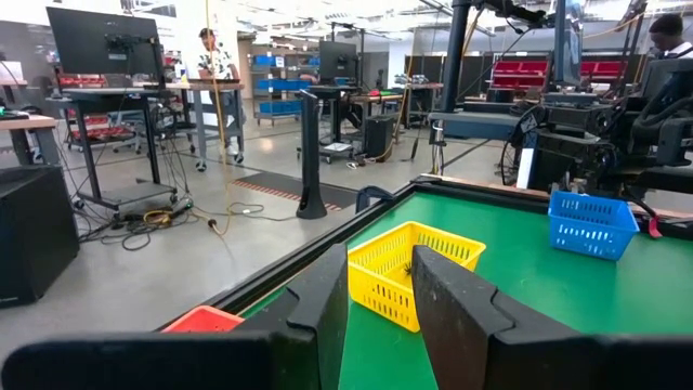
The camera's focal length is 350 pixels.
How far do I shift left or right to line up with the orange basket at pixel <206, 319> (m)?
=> left: 0.131 m
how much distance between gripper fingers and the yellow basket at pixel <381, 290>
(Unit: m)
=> 0.257 m
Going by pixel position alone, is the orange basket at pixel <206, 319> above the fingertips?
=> no
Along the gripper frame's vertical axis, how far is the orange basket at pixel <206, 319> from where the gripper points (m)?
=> down: 0.140 m
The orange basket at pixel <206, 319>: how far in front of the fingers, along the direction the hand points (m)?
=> 0.144 m
